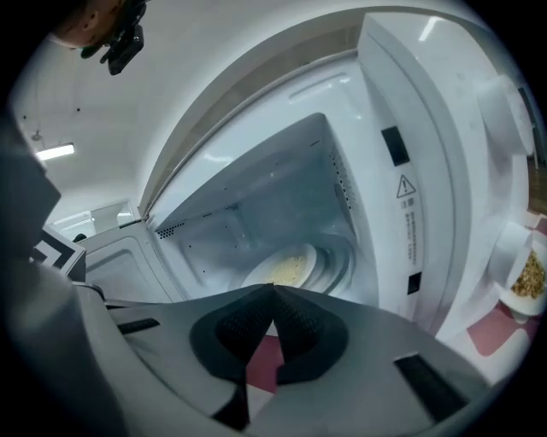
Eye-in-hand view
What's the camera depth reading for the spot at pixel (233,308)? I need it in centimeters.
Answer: Maybe 6.3 centimeters.
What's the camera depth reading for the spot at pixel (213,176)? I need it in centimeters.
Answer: Maybe 9.6 centimeters.
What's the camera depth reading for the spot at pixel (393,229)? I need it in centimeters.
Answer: Maybe 6.2 centimeters.
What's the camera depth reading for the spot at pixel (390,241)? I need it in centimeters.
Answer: Maybe 6.4 centimeters.
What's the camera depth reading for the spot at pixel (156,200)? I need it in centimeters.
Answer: Maybe 13.8 centimeters.
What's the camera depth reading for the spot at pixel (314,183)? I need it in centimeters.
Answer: Maybe 30.0 centimeters.
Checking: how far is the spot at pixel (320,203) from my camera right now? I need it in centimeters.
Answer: The camera is 31.0 centimeters from the spot at pixel (320,203).
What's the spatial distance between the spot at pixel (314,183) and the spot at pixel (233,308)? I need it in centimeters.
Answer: I'd say 30.1 centimeters.
